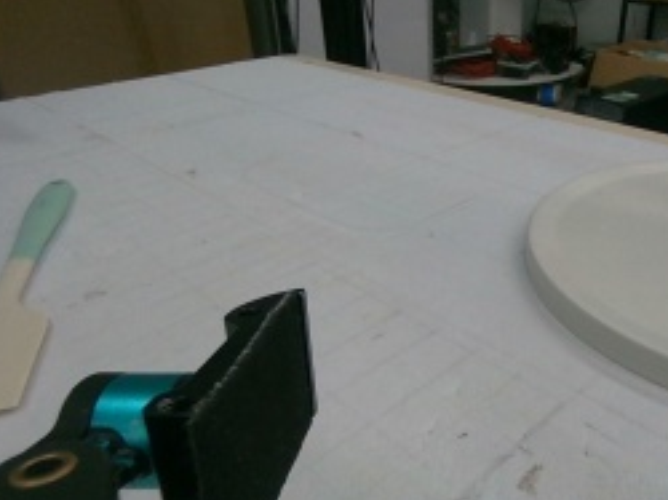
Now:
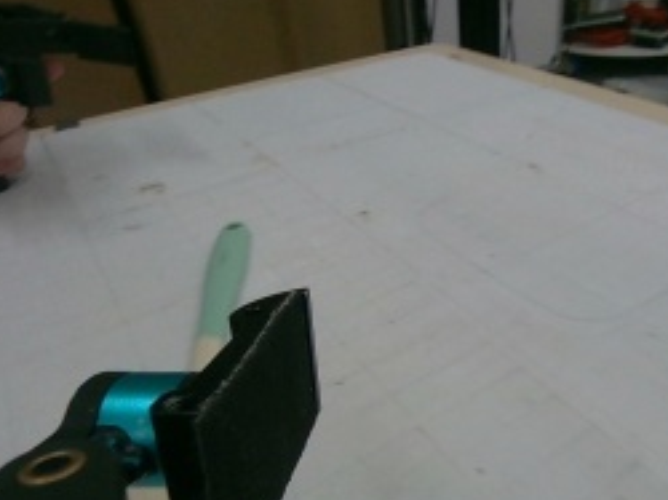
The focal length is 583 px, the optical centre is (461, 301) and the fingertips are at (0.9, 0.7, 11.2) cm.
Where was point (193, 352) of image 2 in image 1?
[2, 274]
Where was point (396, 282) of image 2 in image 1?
[214, 216]
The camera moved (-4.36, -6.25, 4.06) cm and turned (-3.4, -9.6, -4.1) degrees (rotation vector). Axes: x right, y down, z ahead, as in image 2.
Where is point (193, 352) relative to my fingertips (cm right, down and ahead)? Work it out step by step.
In image 1: (2, 274)
Lens distortion: small
With the camera's turn undone = (2, 274) rotated by (3.4, 9.6, 4.1) degrees = (145, 218)
Shift in y = 218 - 352 = -134 px
Pixels from centre = 218 - 301 = -83 px
Depth = (focal length * move down - pixels from centre * move ahead) / shift = (583 * (-6.25) - (-83) * 4.06) / (-134) = (-3643.75 - (-336.98)) / (-134) = -3306.77 / (-134) = 24.7 cm
Right of the camera = (x - centre x) * depth / focal length = (193 - 461) * 24.7 / 583 = -11.4 cm
Down from the camera = (y - centre y) * depth / focal length = (352 - 301) * 24.7 / 583 = 2.2 cm
Offset = (right, down, depth) - fingertips = (-11.4, 2.2, 24.7) - (0.9, 0.7, 11.2) = (-12.3, 1.5, 13.5) cm
Between the fingers? no
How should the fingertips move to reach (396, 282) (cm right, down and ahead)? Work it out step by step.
In image 1: (214, 216)
Lens distortion: small
With the camera's turn undone = (214, 216) rotated by (3.4, 9.6, 4.1) degrees = (328, 172)
Shift in y = 172 - 282 = -110 px
Pixels from centre = 172 - 301 = -129 px
Depth = (focal length * move down - pixels from centre * move ahead) / shift = (583 * (-6.25) - (-129) * 4.06) / (-110) = (-3643.75 - (-523.74)) / (-110) = -3120.01 / (-110) = 28.4 cm
Right of the camera = (x - centre x) * depth / focal length = (396 - 461) * 28.4 / 583 = -3.2 cm
Down from the camera = (y - centre y) * depth / focal length = (282 - 301) * 28.4 / 583 = -0.9 cm
Offset = (right, down, depth) - fingertips = (-3.2, -0.9, 28.4) - (0.9, 0.7, 11.2) = (-4.1, -1.6, 17.2) cm
Between the fingers? no
